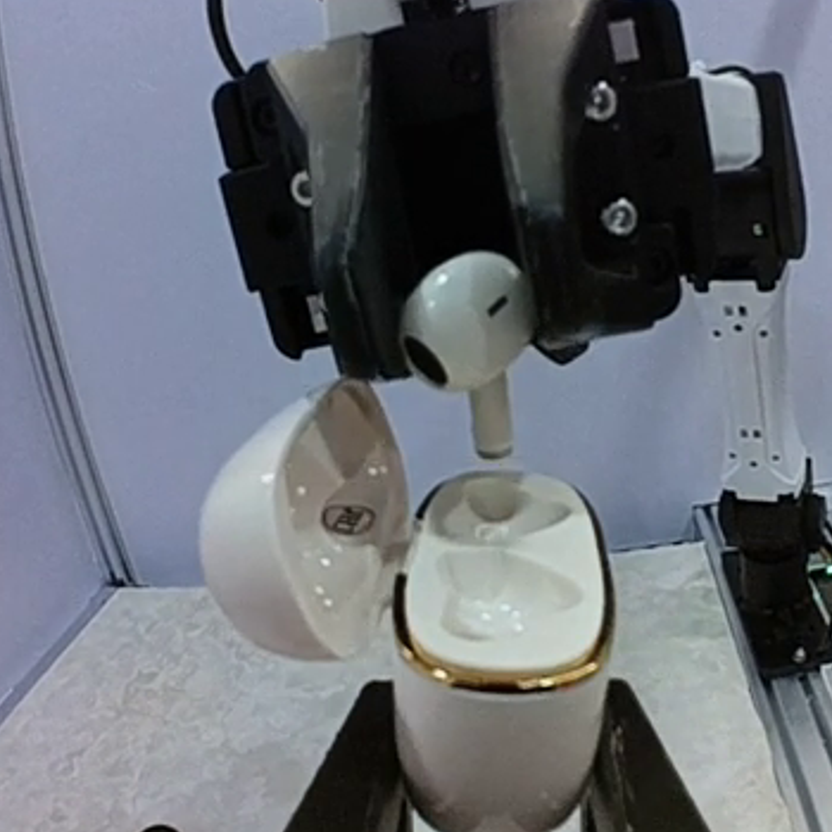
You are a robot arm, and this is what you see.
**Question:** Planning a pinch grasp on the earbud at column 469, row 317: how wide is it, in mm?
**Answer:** Approx. 18 mm

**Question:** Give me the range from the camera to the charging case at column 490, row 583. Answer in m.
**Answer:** Approx. 0.080 m

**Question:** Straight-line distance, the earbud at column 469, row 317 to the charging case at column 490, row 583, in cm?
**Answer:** Approx. 3.1 cm

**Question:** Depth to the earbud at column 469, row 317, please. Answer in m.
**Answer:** Approx. 0.095 m

